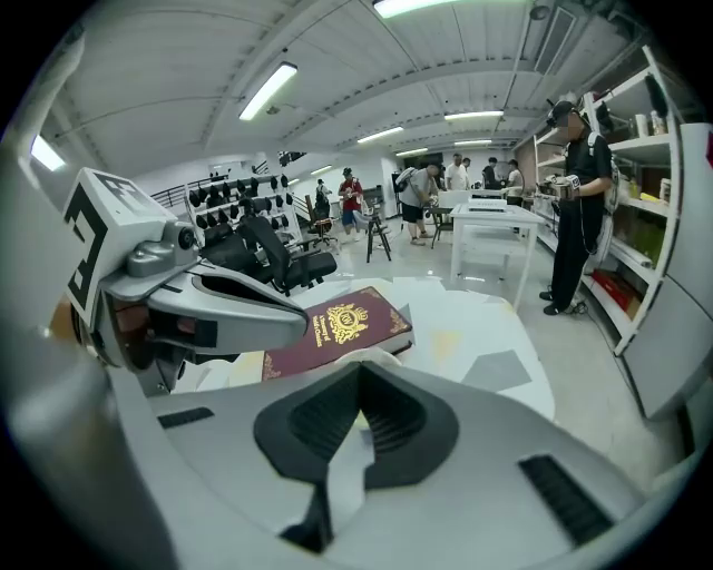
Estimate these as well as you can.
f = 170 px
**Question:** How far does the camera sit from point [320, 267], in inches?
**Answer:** 54.9 inches

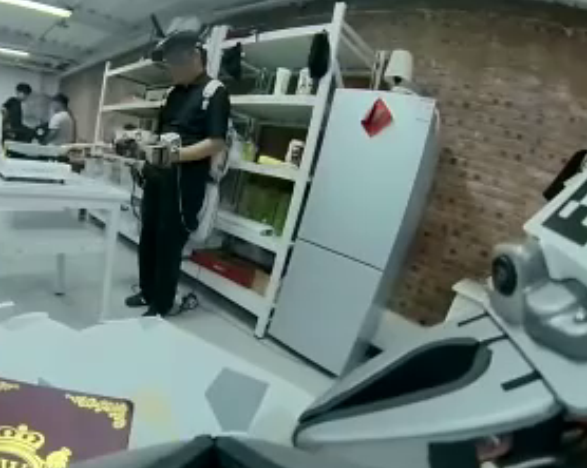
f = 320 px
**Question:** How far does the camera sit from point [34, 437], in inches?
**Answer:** 5.1 inches

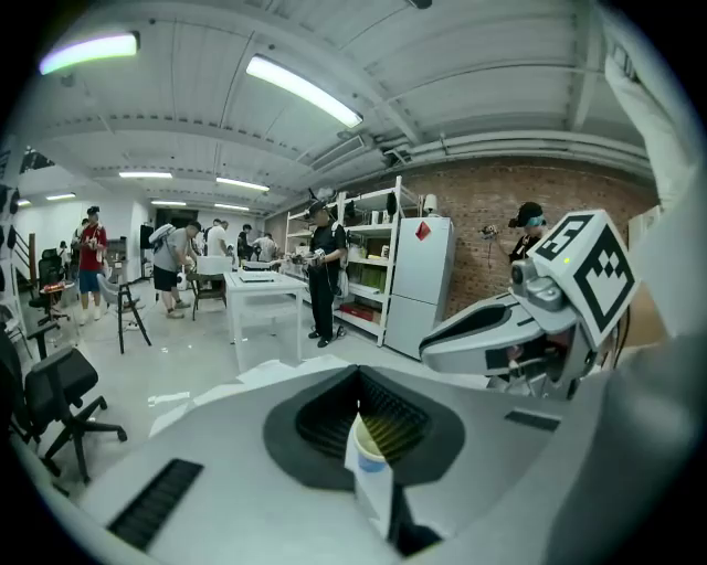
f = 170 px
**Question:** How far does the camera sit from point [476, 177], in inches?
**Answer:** 61.3 inches

